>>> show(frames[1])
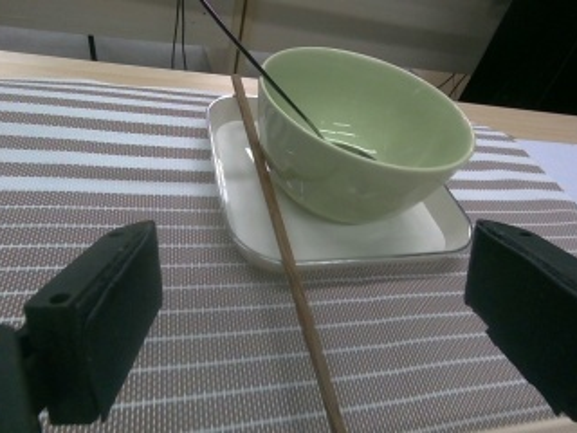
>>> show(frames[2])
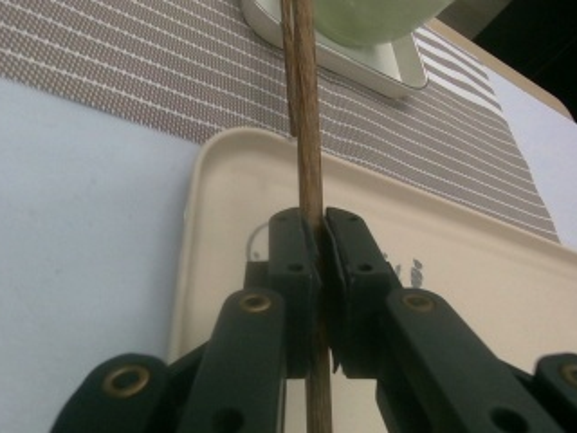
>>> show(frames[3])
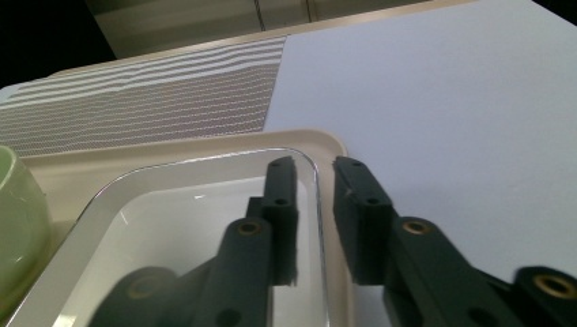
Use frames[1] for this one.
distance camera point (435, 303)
Point (435, 303) sits about 8.5 inches away.
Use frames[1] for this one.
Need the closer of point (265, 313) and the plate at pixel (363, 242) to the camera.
Going with point (265, 313).
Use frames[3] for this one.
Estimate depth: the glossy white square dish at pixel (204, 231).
Estimated at 7.1 inches.
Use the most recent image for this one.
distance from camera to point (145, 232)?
The camera is 7.4 inches from point (145, 232).
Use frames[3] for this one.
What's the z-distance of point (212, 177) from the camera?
Close to 8.3 inches.
